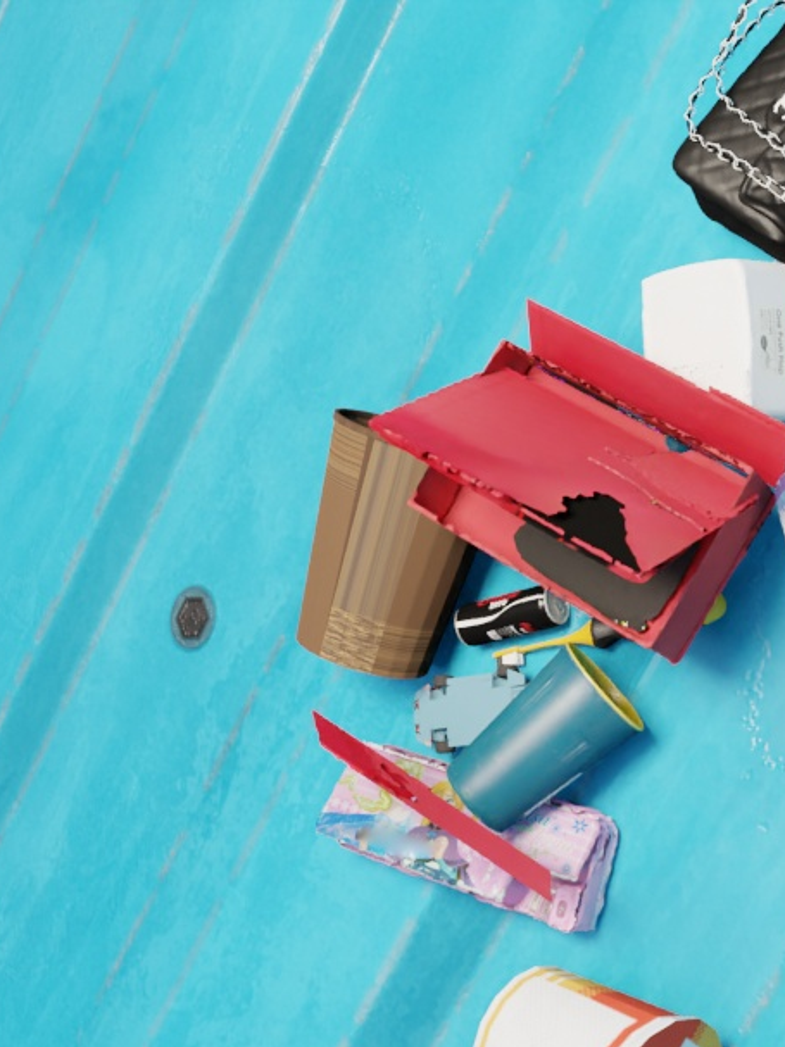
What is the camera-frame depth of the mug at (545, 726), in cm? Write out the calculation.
Edge pixels: (468, 811), (612, 681)
Actual span parallel to the image plane: about 13.0 cm
Span in pixels = sqrt((612 - 468)^2 + (811 - 681)^2) = 194 px
Focal length: about 1580 px
Depth = focal length * actual span / span in pixels = 1580 * 13.0 / 194 = 105.9 cm
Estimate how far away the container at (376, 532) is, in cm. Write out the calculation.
Edge pixels: (371, 413), (329, 660)
Actual span parallel to the image plane: about 18.2 cm
Span in pixels = sqrt((371 - 329)^2 + (660 - 413)^2) = 251 px
Depth = focal length * actual span / span in pixels = 1580 * 18.2 / 251 = 114.6 cm
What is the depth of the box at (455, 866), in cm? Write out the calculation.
Edge pixels: (337, 779), (609, 881)
Actual span parallel to the image plane: about 20.6 cm
Span in pixels = sqrt((609 - 337)^2 + (881 - 779)^2) = 290 px
Depth = focal length * actual span / span in pixels = 1580 * 20.6 / 290 = 112.2 cm
